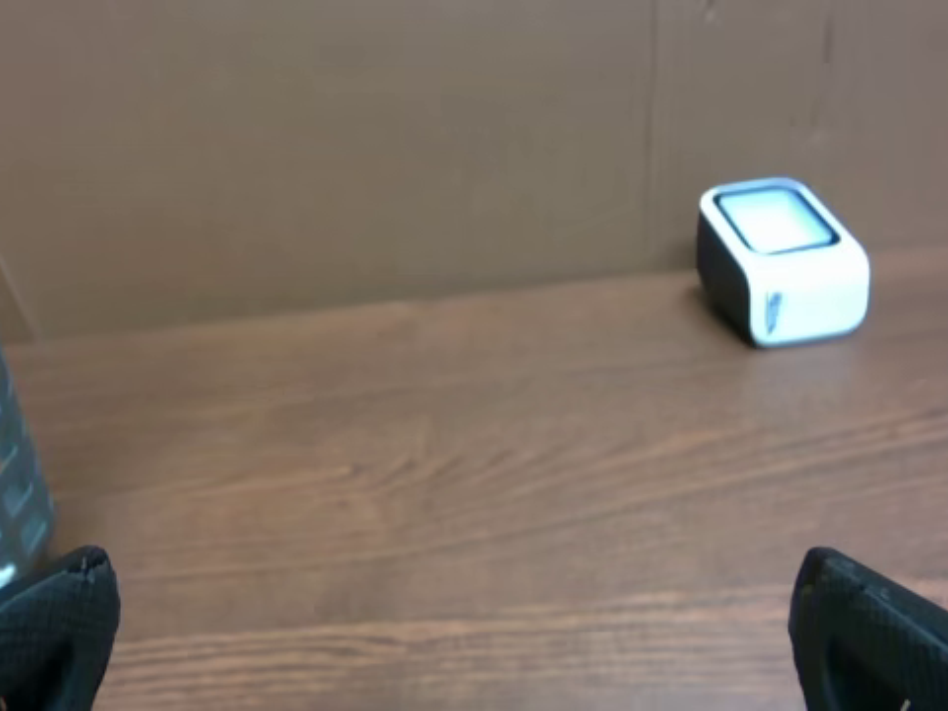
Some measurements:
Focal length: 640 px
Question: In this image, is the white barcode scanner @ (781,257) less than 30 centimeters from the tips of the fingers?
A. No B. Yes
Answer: A

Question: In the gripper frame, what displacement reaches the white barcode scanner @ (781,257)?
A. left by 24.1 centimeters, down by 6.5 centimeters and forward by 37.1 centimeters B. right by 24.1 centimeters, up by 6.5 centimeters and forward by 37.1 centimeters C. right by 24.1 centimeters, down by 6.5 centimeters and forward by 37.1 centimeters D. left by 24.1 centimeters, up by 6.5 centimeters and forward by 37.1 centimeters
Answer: C

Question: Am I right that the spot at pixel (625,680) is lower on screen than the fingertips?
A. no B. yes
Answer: B

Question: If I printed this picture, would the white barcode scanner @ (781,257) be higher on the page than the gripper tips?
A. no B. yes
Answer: B

